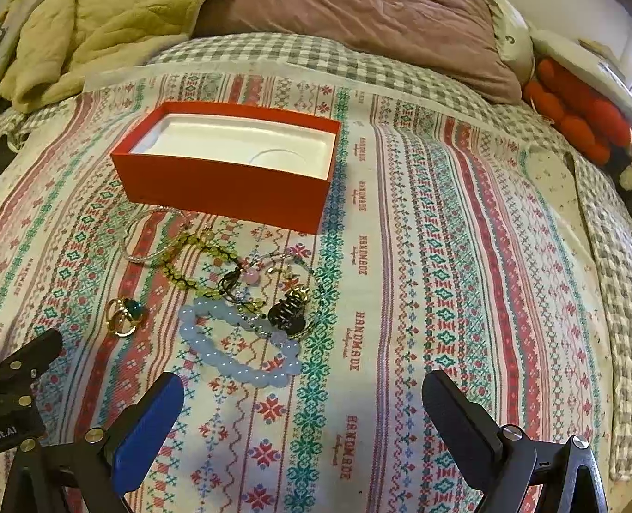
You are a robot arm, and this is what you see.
Looking through the camera, the point at 323,482 is about 0.124m away.
Between the point at 430,124 and the point at 411,331, the one lying at greater depth is the point at 430,124.
The z-distance from the camera to the point at 411,476 is 0.128m.
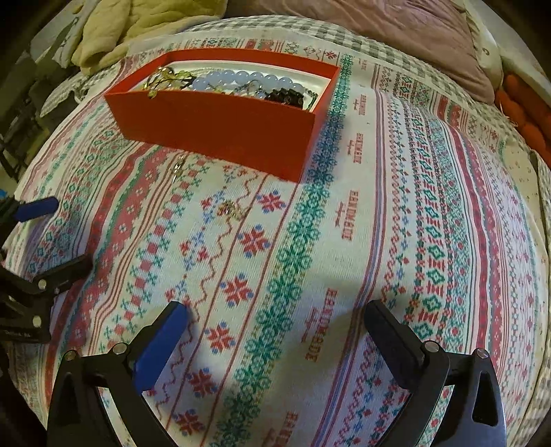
Looking through the camera, the point at 188,258 is about 0.113m away.
Between the point at 234,405 and the point at 148,361, the one lying at greater depth is the point at 234,405.
The z-distance from the camera to the point at 371,282 is 0.109m.
